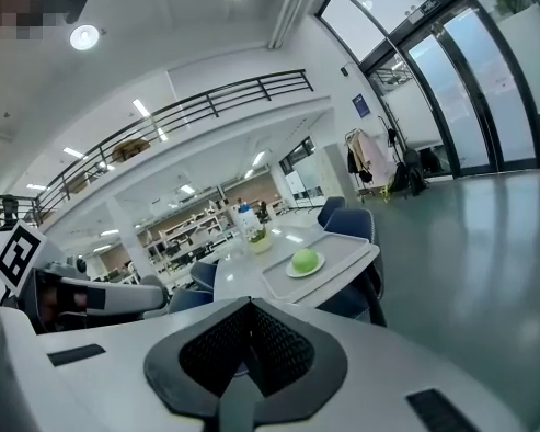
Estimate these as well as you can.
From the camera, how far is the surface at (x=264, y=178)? 7.23 m
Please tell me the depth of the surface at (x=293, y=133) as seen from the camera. 5.47 m
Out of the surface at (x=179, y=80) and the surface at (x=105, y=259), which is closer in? the surface at (x=179, y=80)
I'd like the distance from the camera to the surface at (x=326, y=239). 0.78 m
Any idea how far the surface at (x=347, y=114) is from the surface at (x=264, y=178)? 4.37 m
